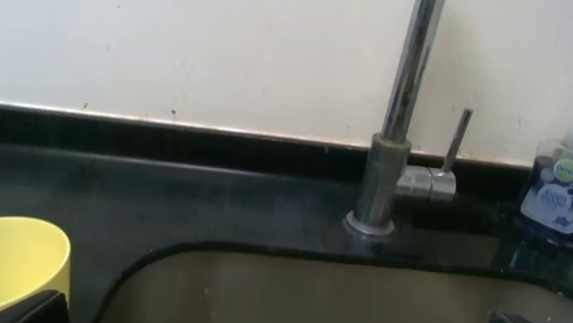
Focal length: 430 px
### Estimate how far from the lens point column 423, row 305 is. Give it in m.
around 0.325 meters

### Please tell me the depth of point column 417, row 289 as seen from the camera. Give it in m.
around 0.337 meters

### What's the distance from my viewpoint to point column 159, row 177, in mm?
around 438 millimeters

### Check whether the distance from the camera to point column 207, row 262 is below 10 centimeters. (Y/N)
N

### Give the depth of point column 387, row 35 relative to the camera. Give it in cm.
around 49.1 centimeters

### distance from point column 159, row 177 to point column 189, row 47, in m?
around 0.169 meters

